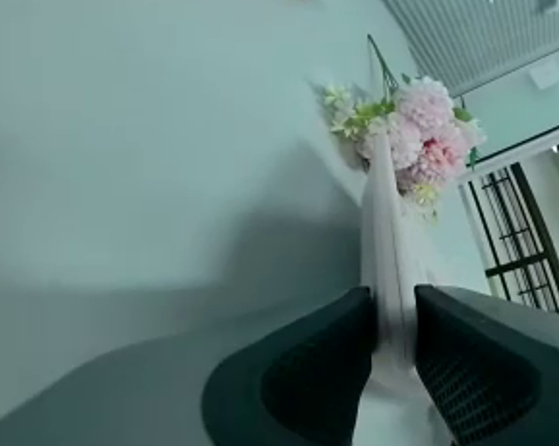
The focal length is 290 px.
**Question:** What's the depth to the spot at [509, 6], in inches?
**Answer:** Somewhere near 21.9 inches.

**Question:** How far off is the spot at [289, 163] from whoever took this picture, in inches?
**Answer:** It's 6.9 inches away.

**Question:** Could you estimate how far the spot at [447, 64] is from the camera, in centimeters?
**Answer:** Looks like 84.8 centimeters.

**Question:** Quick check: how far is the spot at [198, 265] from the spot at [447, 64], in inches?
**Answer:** roughly 44.6 inches

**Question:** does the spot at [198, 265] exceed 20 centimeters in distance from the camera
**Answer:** no

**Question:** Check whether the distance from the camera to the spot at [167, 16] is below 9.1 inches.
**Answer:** yes

